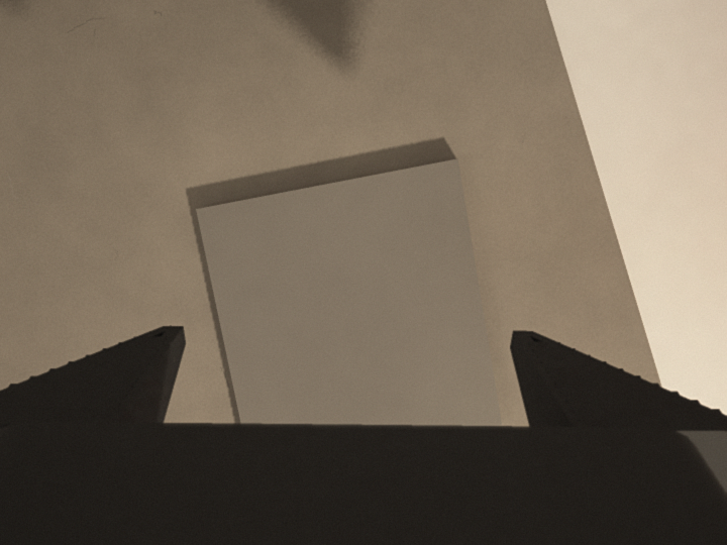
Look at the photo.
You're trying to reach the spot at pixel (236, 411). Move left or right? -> Left
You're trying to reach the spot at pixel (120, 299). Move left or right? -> Left
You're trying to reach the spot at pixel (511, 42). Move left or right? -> Right
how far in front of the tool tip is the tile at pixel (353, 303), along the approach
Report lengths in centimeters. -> 4.9 centimeters
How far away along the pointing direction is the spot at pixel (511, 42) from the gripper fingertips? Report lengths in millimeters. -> 81 millimeters
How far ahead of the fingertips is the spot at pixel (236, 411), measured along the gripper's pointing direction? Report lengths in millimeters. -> 43 millimeters
